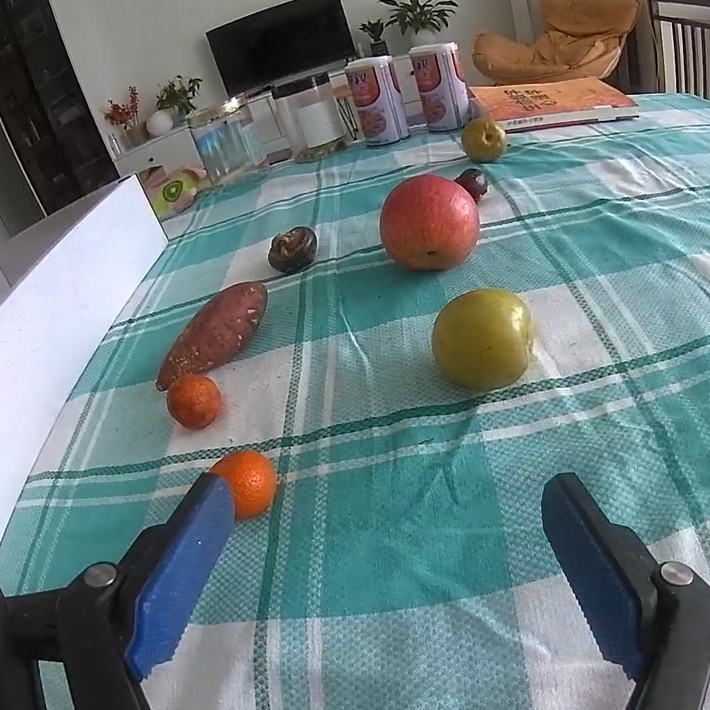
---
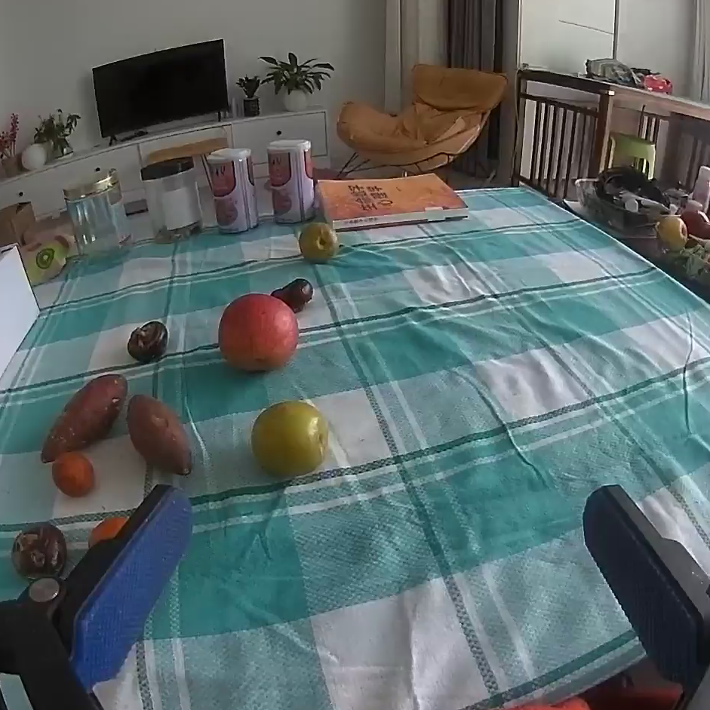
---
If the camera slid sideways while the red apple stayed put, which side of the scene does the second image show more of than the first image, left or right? right
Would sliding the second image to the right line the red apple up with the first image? yes
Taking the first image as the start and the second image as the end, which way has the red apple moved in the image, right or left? left
